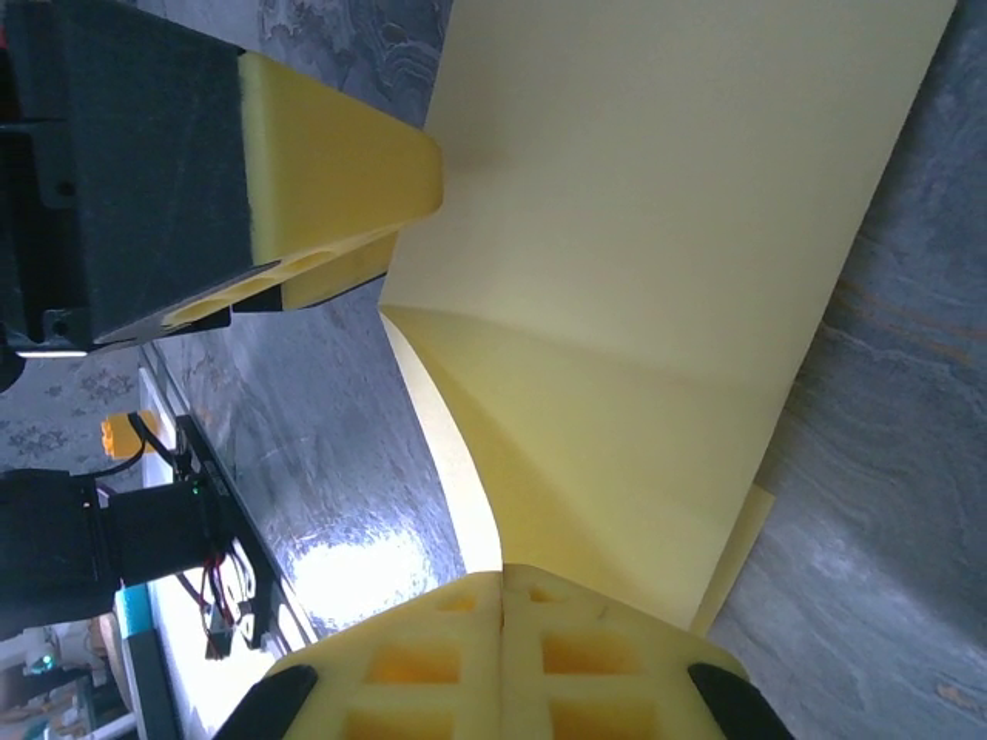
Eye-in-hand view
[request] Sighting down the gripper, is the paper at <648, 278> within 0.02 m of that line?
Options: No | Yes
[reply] No
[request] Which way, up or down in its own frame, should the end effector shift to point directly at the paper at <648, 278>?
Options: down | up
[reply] up
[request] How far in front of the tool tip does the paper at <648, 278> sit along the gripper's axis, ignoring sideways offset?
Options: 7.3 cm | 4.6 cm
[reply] 4.6 cm
